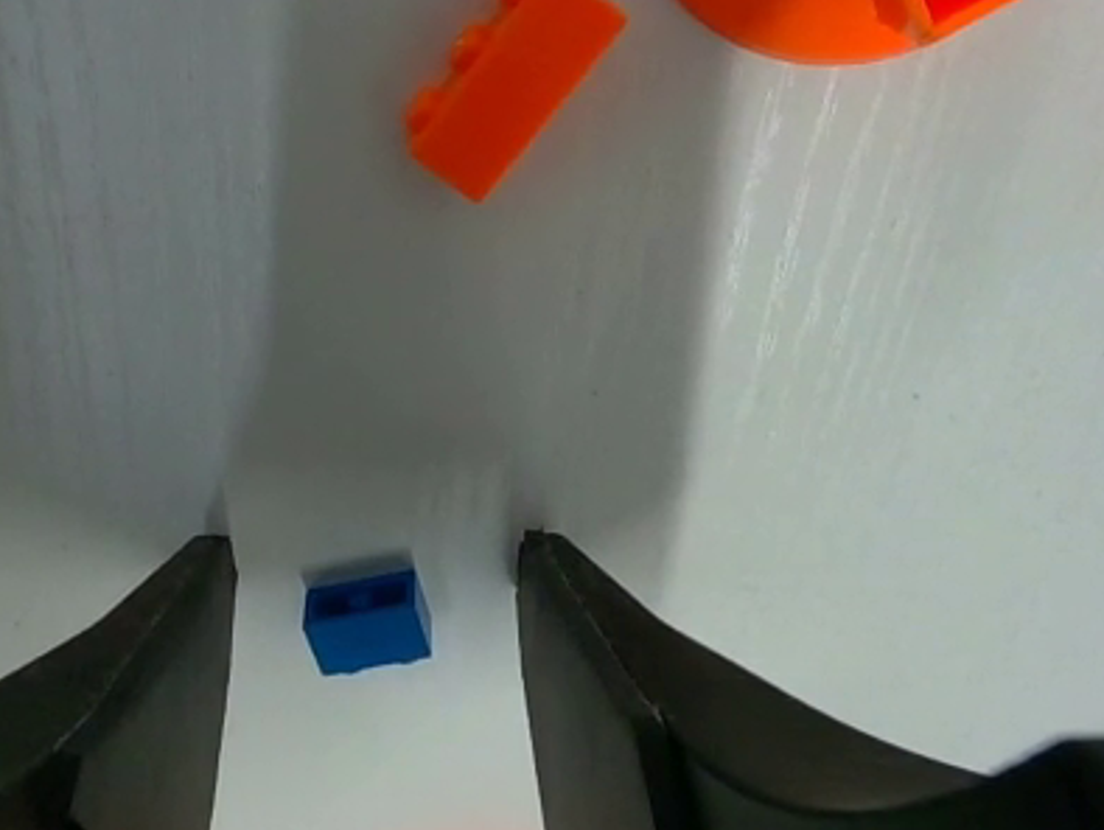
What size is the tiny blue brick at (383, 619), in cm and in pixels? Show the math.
Physical span ≈ 1.6 cm
Endpoints: (307, 632), (426, 613)
Span in the image = √((426 − 307)² + (632 − 613)²) = 121 px
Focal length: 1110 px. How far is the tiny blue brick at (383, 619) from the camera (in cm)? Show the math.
Depth = focal length × physical span / span in the image = 1110 × 1.6 / 121 = 14.7 cm
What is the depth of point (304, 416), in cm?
13.9
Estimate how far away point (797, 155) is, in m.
0.12
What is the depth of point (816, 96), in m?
0.12
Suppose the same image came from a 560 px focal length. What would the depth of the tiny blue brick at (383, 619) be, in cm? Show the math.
Depth = focal length × physical span / span in the image = 560 × 1.6 / 121 = 7.4 cm
